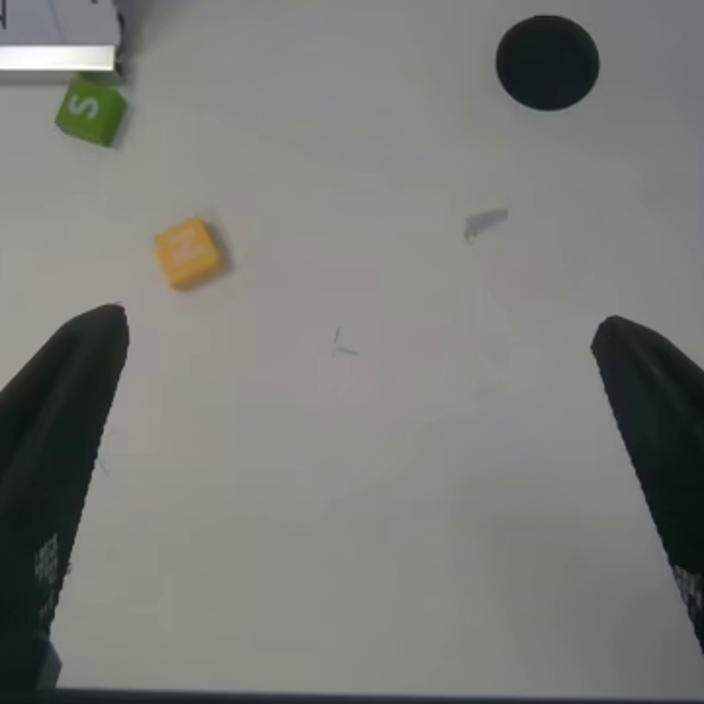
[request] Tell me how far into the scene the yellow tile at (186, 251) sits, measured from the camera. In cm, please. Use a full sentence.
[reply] In camera coordinates, the yellow tile at (186, 251) has a depth of 34.8 cm.
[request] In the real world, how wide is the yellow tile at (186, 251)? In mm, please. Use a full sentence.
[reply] The real-world width of the yellow tile at (186, 251) is close to 31 mm.
